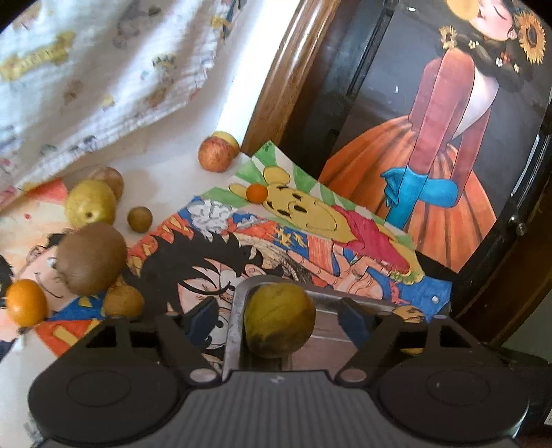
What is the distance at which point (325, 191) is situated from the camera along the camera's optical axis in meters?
0.519

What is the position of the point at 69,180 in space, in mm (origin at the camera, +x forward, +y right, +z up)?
(214, -239, 67)

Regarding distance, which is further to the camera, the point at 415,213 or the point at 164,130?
the point at 415,213

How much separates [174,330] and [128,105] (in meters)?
0.268

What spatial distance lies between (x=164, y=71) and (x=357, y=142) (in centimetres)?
55.4

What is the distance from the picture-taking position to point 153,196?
300mm

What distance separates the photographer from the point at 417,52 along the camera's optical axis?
483 mm

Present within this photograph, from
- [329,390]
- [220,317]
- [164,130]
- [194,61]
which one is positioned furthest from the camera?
[164,130]

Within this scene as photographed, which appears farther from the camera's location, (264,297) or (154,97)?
(154,97)

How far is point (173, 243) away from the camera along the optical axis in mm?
243

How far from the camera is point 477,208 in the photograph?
62.5 centimetres

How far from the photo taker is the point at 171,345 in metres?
0.073

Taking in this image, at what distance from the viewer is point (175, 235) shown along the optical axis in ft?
0.833

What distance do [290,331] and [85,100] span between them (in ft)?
0.923

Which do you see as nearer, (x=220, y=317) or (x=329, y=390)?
(x=329, y=390)

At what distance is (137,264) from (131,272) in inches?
0.46

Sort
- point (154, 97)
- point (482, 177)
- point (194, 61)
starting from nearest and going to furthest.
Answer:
point (154, 97)
point (194, 61)
point (482, 177)

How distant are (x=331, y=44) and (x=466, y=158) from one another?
0.504 m

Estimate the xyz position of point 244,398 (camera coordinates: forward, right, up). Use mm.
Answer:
(51, -8, -37)

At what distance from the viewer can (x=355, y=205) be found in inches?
20.68

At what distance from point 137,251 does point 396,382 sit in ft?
0.752

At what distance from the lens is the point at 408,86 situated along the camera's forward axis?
54.0 cm

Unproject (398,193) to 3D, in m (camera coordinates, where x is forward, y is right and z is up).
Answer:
(0.685, 0.353, 0.134)
